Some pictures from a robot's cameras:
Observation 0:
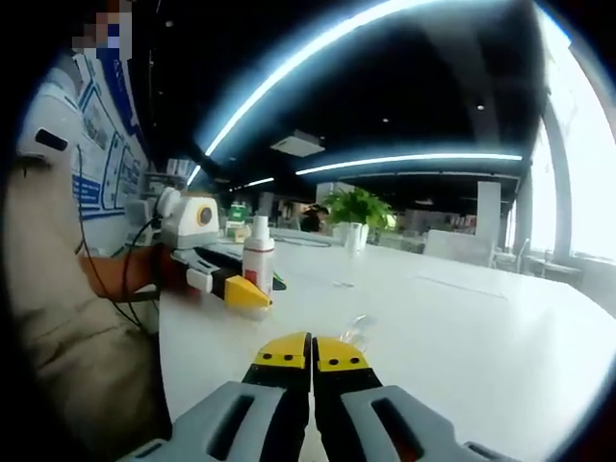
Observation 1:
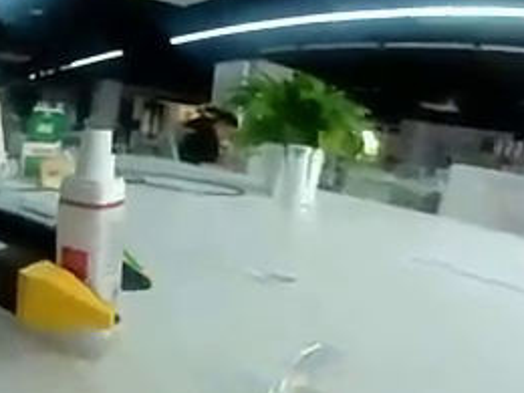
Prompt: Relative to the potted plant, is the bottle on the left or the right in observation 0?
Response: left

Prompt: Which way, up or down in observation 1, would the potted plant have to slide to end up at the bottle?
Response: down

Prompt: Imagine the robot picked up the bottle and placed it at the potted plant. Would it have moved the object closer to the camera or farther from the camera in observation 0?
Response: farther

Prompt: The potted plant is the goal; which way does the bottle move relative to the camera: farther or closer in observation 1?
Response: farther

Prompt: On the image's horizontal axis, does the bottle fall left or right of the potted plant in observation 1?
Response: left

